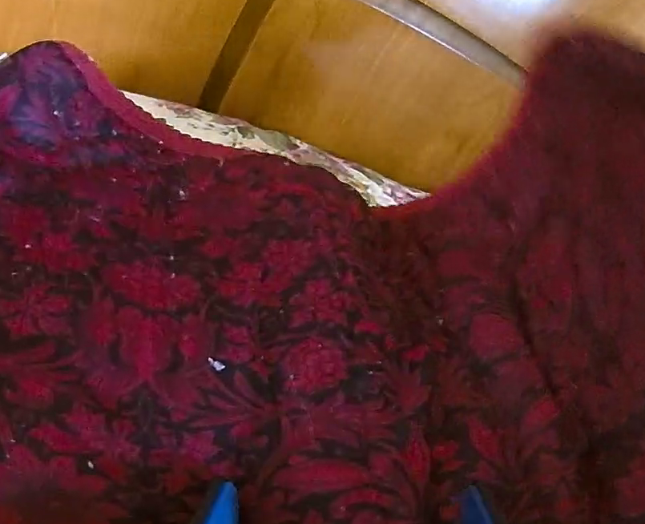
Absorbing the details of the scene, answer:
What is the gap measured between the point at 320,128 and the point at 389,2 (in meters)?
0.134

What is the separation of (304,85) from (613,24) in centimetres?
30.9

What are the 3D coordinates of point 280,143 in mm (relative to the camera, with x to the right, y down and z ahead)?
(-32, -93, 374)

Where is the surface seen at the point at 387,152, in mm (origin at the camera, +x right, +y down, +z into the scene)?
(62, -109, 473)

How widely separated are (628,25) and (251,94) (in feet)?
1.227

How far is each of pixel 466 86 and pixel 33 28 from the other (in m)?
0.383

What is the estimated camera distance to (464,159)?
1.603 ft

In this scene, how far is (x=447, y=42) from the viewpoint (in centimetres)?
40.0

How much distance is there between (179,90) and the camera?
39.4cm

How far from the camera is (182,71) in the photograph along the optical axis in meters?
0.383

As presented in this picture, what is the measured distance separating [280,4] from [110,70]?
0.148 meters

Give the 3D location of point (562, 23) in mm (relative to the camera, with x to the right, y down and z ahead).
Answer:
(217, -240, 388)

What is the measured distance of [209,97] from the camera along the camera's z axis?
404mm

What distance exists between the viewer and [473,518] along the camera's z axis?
96 millimetres

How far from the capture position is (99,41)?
1.136 feet

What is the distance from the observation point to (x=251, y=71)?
396mm

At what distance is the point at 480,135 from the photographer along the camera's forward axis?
47.1 cm

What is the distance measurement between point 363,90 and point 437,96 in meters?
0.071
